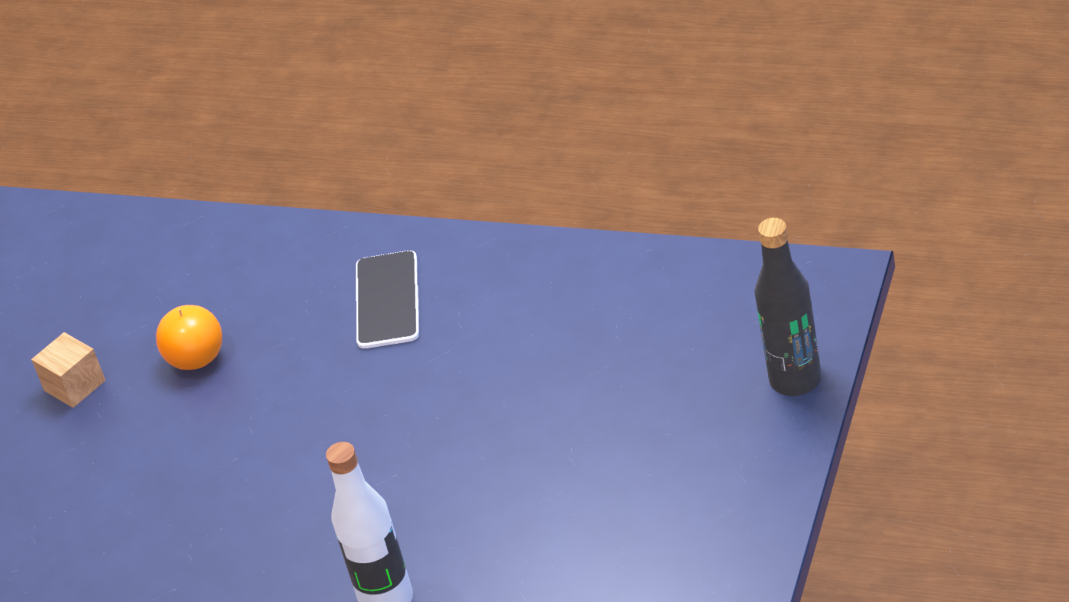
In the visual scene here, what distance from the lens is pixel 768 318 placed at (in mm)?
3172

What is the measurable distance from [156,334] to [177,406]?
0.091 metres

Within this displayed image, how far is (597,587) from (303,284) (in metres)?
0.643

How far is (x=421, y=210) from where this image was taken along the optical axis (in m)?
4.647

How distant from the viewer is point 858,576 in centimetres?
394.4

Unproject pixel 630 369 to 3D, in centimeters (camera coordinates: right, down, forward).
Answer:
(11.0, 7.9, 332.1)

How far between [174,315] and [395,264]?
28.0cm

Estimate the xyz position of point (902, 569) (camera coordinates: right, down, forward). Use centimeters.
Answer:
(50.1, 36.6, 393.9)

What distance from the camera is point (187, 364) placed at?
3.411m

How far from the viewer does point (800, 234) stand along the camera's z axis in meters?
4.454

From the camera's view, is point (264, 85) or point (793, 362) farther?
point (264, 85)

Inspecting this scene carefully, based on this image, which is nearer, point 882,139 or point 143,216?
point 143,216

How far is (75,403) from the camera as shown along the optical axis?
343.5cm

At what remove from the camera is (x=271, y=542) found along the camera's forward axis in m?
3.221

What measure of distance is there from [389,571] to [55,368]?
573 mm

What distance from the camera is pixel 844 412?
3214mm

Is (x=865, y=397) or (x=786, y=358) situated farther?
(x=865, y=397)

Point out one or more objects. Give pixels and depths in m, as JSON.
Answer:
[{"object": "cube", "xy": [68, 370], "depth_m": 3.403}]
